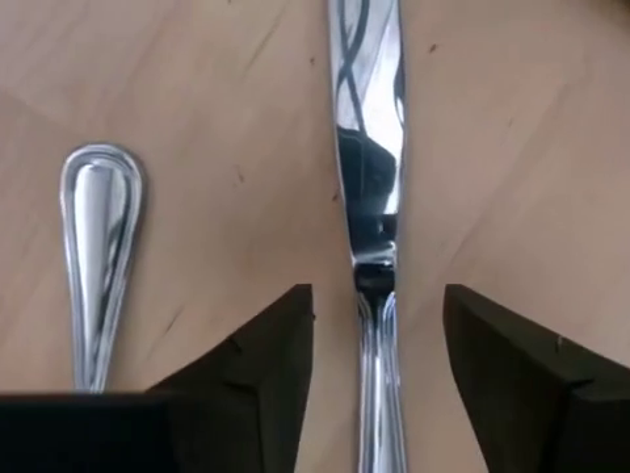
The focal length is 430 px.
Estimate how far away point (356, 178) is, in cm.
11.8
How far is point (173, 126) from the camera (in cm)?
11.5
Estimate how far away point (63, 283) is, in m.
0.120
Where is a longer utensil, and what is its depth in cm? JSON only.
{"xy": [365, 34], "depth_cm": 11.2}
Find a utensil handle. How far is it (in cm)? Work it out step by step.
Position in the image: (381, 435)
Edges: (361, 382), (399, 382)
Apparent size = 399 - 361 = 38 px
Actual size ≈ 1.1 cm
Distance from the camera = focal length · actual size / apparent size = 430 · 1.1 / 38 = 12.4 cm
